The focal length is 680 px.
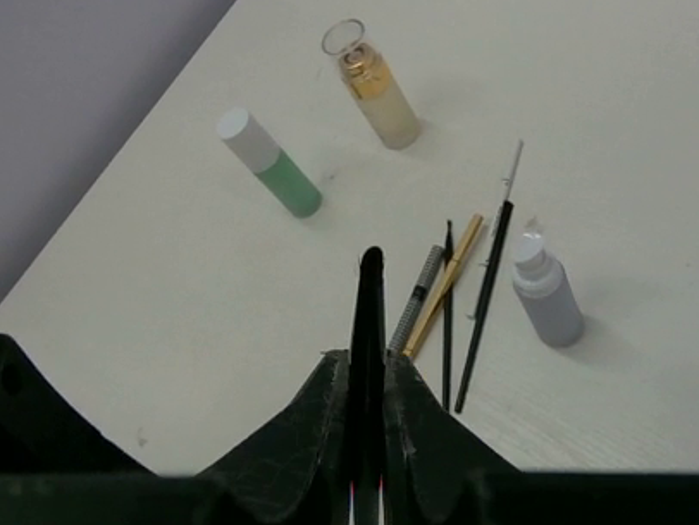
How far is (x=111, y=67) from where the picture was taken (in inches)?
29.92

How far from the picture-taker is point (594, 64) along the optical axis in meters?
0.53

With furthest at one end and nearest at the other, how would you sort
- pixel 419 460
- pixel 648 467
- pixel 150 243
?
1. pixel 150 243
2. pixel 648 467
3. pixel 419 460

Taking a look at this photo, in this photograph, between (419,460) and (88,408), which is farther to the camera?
(88,408)

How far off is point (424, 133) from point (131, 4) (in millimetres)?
388

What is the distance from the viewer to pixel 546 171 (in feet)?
1.67

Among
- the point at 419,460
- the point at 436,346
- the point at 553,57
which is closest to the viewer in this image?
the point at 419,460

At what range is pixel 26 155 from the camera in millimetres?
731

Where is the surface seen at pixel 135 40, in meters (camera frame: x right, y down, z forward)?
(-0.240, -0.249, 0.768)

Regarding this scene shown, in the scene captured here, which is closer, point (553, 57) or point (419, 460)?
point (419, 460)

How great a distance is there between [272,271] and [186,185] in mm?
165

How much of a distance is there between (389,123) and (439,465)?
0.49m

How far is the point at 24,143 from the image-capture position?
725 mm

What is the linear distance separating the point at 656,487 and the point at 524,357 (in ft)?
1.41

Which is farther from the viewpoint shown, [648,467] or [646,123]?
[646,123]

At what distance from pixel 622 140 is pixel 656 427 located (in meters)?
0.21

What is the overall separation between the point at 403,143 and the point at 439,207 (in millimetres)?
75

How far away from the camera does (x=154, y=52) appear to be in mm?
790

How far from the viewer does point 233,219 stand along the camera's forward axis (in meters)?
0.63

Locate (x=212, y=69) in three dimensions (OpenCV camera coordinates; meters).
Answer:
(-0.151, -0.214, 0.757)

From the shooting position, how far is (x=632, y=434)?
39.6 centimetres

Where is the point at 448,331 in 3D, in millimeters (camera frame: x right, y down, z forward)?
(70, 49, 479)

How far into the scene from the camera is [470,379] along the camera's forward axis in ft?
1.50
